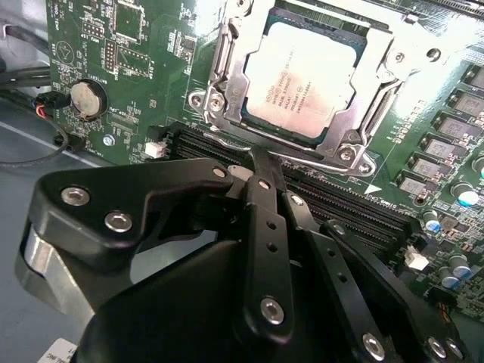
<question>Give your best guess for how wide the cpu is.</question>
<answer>approx. 5 cm</answer>
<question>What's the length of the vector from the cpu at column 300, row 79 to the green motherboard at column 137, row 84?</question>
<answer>approx. 9 cm</answer>
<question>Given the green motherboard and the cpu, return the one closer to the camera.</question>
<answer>the cpu</answer>
